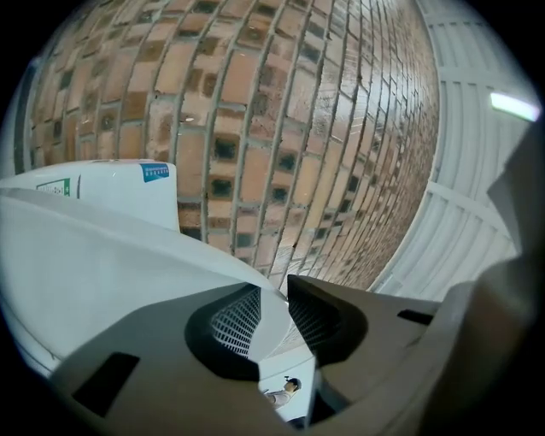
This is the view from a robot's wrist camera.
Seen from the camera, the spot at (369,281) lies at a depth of 115.9 centimetres.
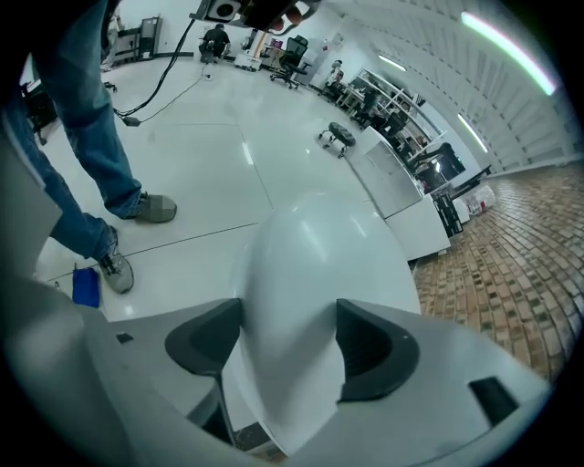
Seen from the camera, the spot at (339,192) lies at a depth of 105.9 centimetres.
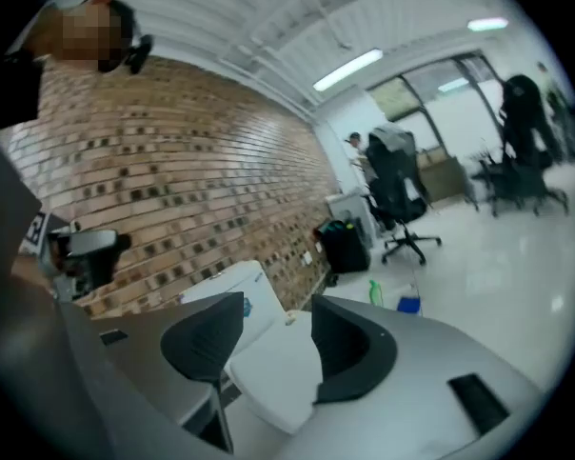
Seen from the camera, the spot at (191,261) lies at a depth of 55.3 centimetres.
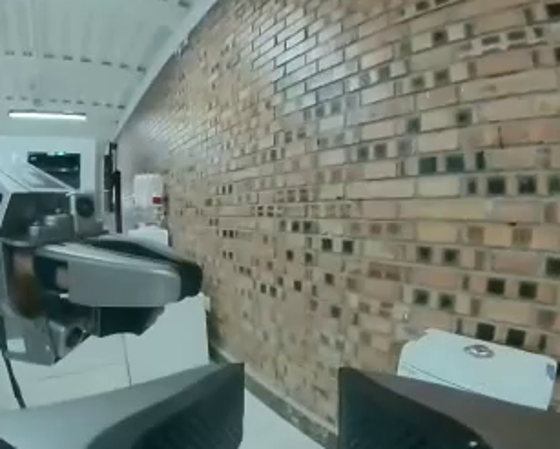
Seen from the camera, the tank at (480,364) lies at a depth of 45.8 centimetres.
